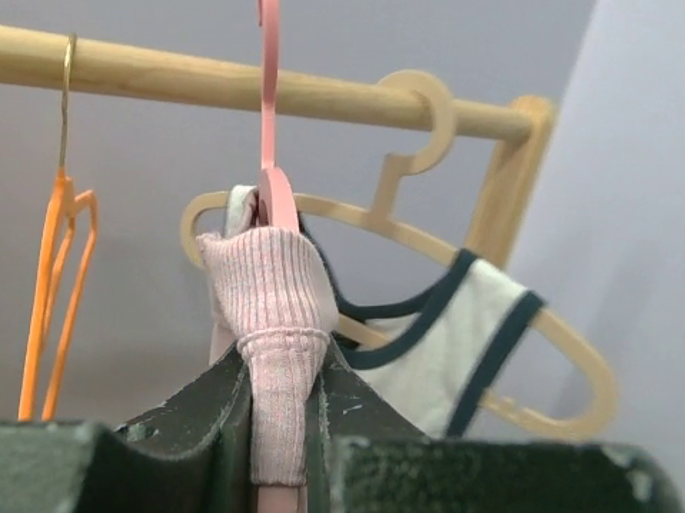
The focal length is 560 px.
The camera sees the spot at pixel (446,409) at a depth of 0.449 metres.
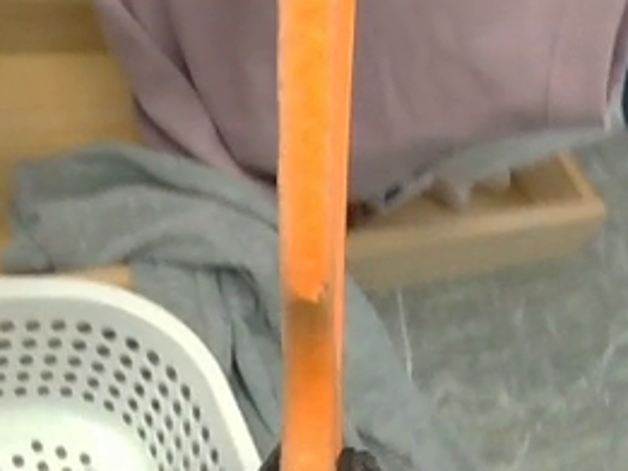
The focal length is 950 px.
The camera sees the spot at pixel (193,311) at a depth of 0.496 metres.
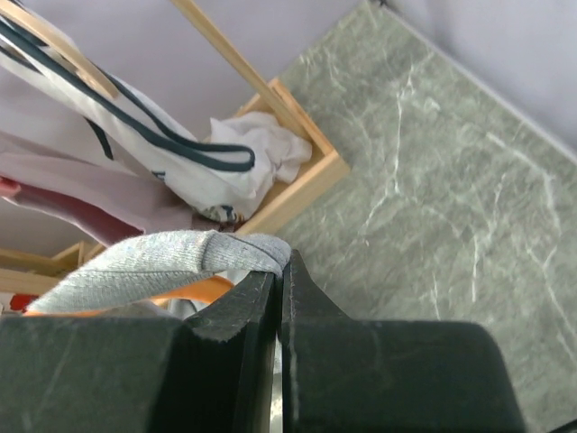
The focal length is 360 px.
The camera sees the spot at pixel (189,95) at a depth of 0.702 metres.
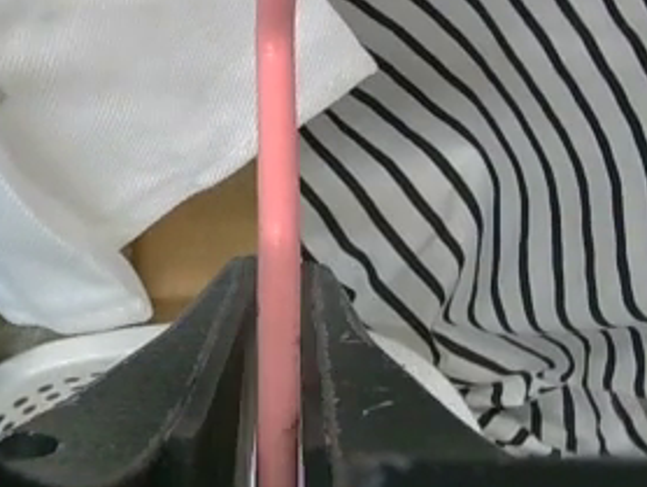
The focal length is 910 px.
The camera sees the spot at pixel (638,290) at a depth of 0.300 metres.
